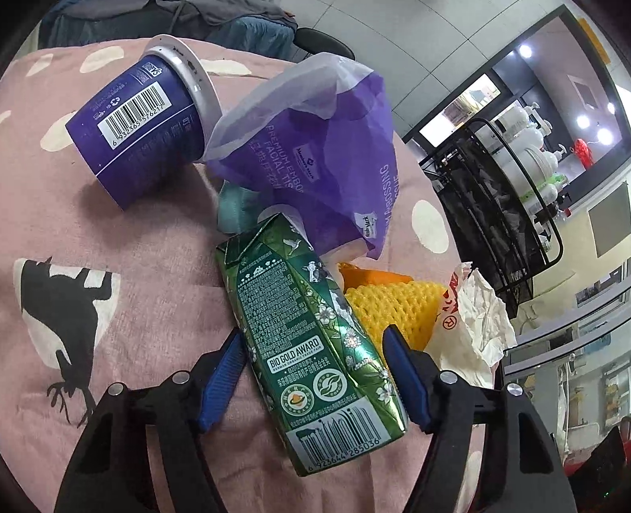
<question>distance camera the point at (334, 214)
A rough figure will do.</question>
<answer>Maybe 0.13 meters.</answer>
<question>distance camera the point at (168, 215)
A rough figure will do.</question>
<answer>Maybe 0.12 meters.</answer>
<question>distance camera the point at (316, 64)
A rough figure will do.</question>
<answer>Maybe 0.07 meters.</answer>
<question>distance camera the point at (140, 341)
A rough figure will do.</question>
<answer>Maybe 0.08 meters.</answer>
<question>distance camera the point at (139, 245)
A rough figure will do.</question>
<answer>Maybe 0.11 meters.</answer>
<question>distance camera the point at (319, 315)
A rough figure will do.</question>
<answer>Maybe 0.09 meters.</answer>
